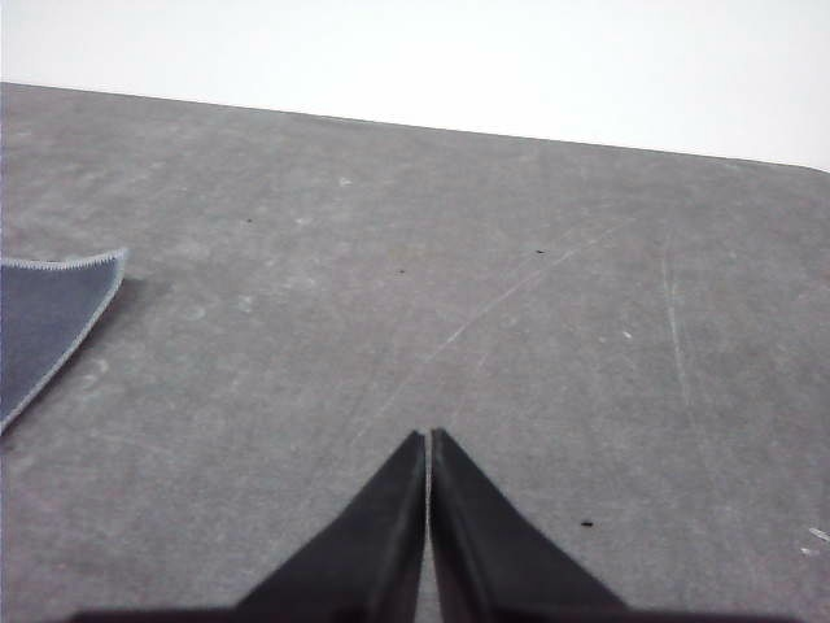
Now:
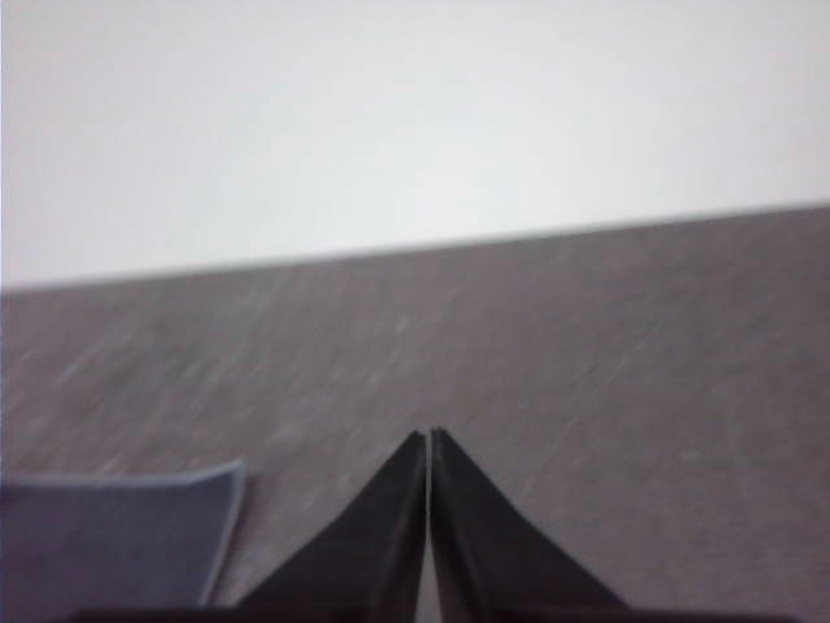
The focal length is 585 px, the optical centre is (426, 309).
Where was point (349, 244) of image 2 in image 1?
[299, 104]
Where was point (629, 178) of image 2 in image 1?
[608, 94]
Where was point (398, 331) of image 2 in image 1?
[337, 187]
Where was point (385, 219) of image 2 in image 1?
[344, 83]
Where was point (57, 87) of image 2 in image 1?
out of view
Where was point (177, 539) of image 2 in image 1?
[30, 321]
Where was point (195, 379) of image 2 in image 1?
[91, 186]
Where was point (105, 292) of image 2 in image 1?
[8, 97]
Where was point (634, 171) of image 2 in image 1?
[615, 88]
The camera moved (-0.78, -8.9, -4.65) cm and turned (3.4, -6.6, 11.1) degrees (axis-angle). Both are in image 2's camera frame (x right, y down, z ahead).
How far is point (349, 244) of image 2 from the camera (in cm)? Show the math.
In image 1: (299, 104)
Lens distortion: small
Corrected for the turn = (299, 104) rotated by (-3.4, 6.6, -11.1) degrees = (337, 167)
Shift in y = 167 − 244 = -77 px
Pixels from centre = 167 − 309 = -142 px
Depth = (focal length × move down − pixels from centre × move ahead) / shift = (585 × (-8.9) − (-142) × (-4.65)) / (-77) = (-5206.5 − 660.3) / (-77) = -5866.8 / (-77) = 76.2 cm
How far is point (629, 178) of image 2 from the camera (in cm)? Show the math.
In image 1: (608, 94)
Lens distortion: small
Corrected for the turn = (608, 94) rotated by (-3.4, 6.6, -11.1) degrees = (636, 87)
Shift in y = 87 − 178 = -91 px
Pixels from centre = 87 − 309 = -222 px
Depth = (focal length × move down − pixels from centre × move ahead) / shift = (585 × (-8.9) − (-222) × (-4.65)) / (-91) = (-5206.5 − 1032.3) / (-91) = -6238.8 / (-91) = 68.6 cm
